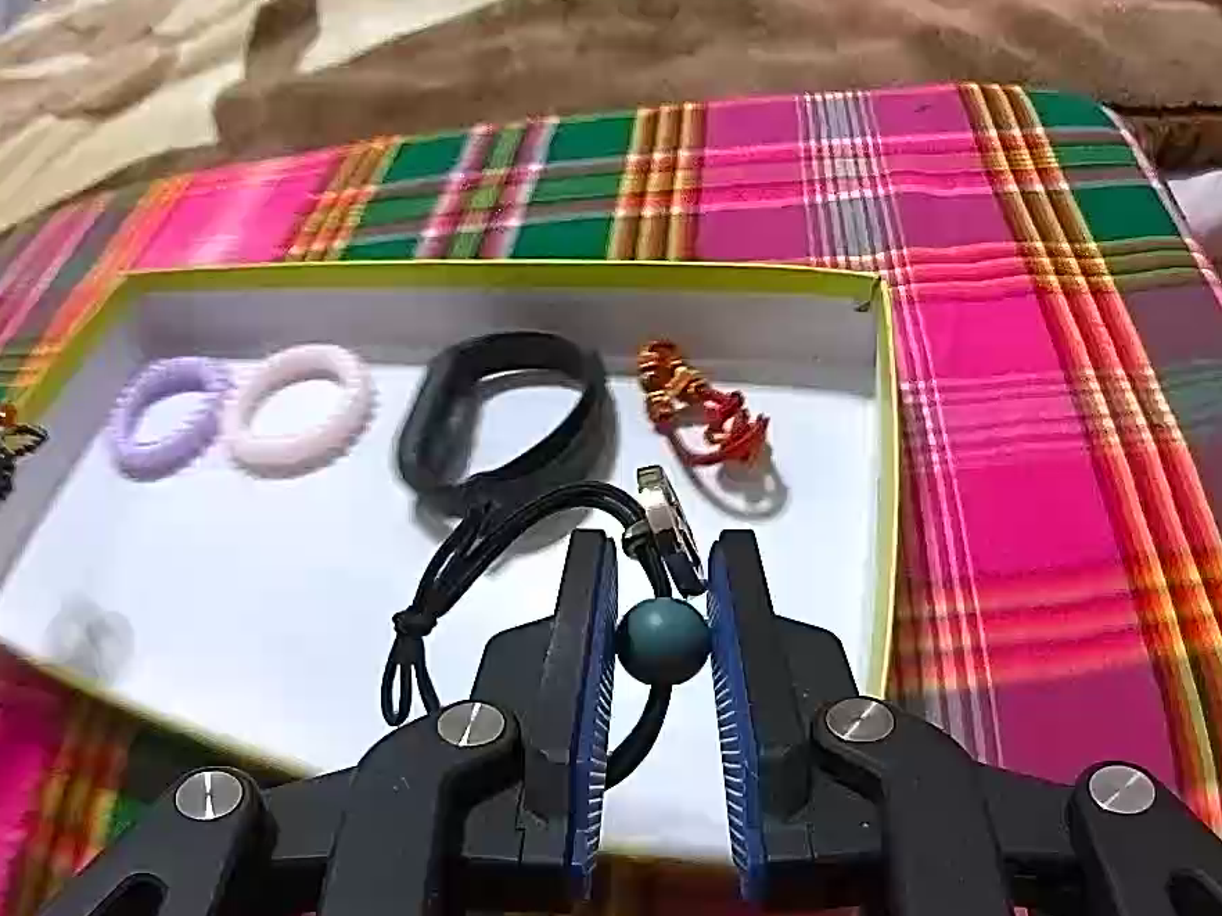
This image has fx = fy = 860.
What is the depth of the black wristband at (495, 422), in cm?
23.1
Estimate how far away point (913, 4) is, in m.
0.540
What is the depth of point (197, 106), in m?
0.622
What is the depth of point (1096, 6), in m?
0.517
